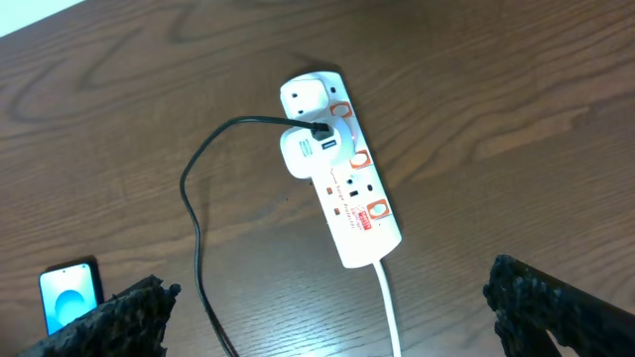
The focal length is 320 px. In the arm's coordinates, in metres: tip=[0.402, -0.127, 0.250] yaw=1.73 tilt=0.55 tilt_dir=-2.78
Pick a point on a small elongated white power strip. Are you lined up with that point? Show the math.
Small elongated white power strip: at (327, 157)
Spot straight below the gripper: (343, 235)
Offset right in the image ≈ -0.013 m
Offset up in the image ≈ 0.074 m
Image right, in the arm's axes = (cos(yaw), sin(yaw)) = (cos(1.73), sin(1.73)) = (-0.159, 0.987)
Image up, in the arm's axes = (-sin(yaw), cos(yaw)) = (-0.987, -0.159)
Move = offset right × image right + offset up × image up = -0.013 × (-0.159, 0.987) + 0.074 × (-0.987, -0.159) = (-0.071, -0.025) m
New position = tip + move = (0.402, -0.127) + (-0.071, -0.025) = (0.331, -0.152) m
Length of the move = √((-0.071)² + (-0.025)²) = 0.075 m
Lined up (within 0.02 m)? 0.075 ≥ 0.02, so no
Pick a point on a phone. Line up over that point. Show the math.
Phone: at (71, 293)
Spot straight below the gripper: (343, 235)
Offset right in the image ≈ -0.324 m
Offset up in the image ≈ -0.075 m
Image right, in the arm's axes = (cos(yaw), sin(yaw)) = (cos(1.73), sin(1.73)) = (-0.159, 0.987)
Image up, in the arm's axes = (-sin(yaw), cos(yaw)) = (-0.987, -0.159)
Move = offset right × image right + offset up × image up = -0.324 × (-0.159, 0.987) + (-0.075) × (-0.987, -0.159) = (0.126, -0.308) m
New position = tip + move = (0.402, -0.127) + (0.126, -0.308) = (0.528, -0.435) m
Length of the move = √(0.126² + (-0.308)²) = 0.333 m
Lined up before moving (within 0.02 m)? 0.333 ≥ 0.02, so no
